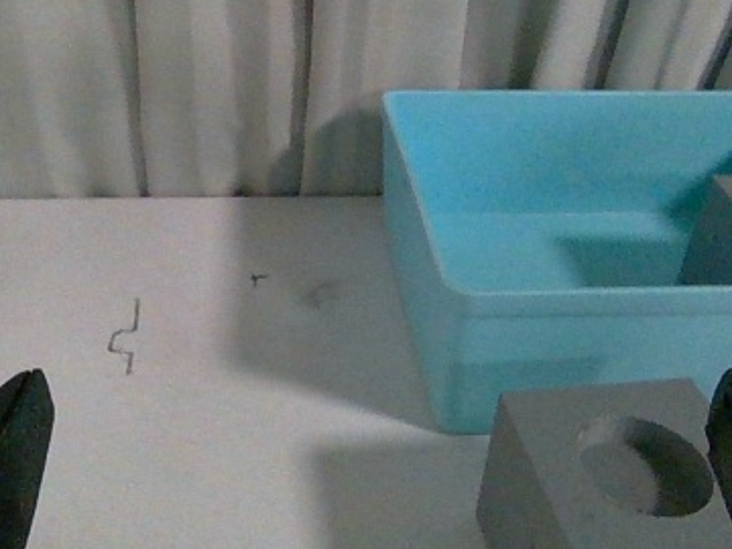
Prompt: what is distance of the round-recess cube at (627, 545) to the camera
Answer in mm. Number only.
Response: 299

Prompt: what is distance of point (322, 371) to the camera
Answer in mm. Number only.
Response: 480

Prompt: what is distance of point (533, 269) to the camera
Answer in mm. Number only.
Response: 578

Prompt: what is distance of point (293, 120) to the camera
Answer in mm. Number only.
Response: 598

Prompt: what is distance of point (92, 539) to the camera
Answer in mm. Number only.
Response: 378

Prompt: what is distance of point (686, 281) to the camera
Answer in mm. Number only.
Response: 560

